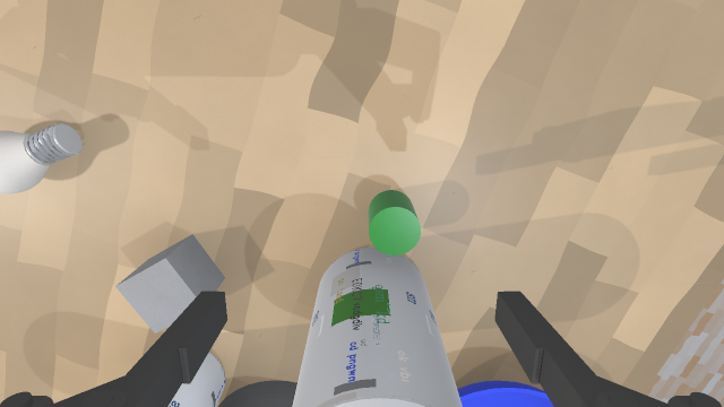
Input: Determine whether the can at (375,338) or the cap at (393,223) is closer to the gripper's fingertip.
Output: The can.
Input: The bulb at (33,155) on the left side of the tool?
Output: Yes.
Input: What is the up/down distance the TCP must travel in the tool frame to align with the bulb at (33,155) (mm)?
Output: Up: 32 mm.
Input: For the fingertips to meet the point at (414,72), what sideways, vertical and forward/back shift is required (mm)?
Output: Right: 28 mm, up: 72 mm, forward: 108 mm.
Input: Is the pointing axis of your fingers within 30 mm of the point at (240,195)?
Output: No.
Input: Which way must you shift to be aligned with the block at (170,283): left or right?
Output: Left.
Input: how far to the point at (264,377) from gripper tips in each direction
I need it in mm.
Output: Left: 65 mm, down: 120 mm, forward: 113 mm.
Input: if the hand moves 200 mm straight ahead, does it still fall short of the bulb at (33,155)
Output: No.
